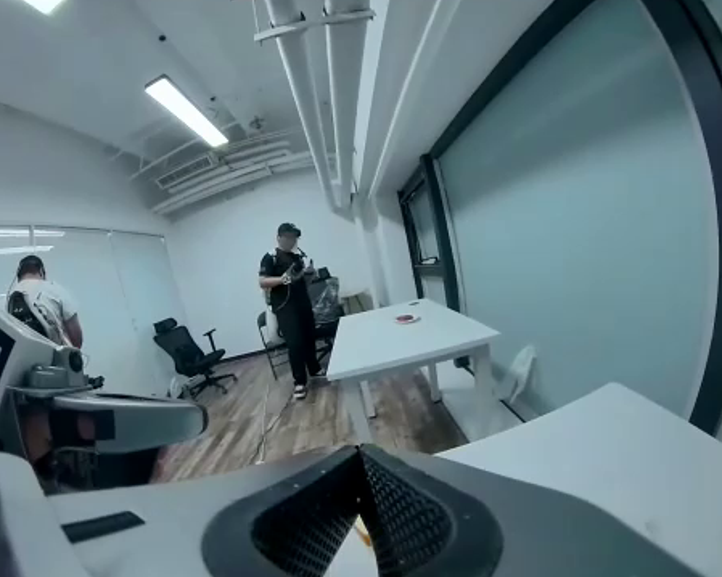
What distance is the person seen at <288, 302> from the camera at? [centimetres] 229.1 centimetres
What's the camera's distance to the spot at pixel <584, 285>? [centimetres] 71.2 centimetres
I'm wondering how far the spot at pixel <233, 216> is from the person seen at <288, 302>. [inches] 92.0 inches
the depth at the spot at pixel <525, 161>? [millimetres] 888 millimetres
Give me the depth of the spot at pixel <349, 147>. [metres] 1.834 metres
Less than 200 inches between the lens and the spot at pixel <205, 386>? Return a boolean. true
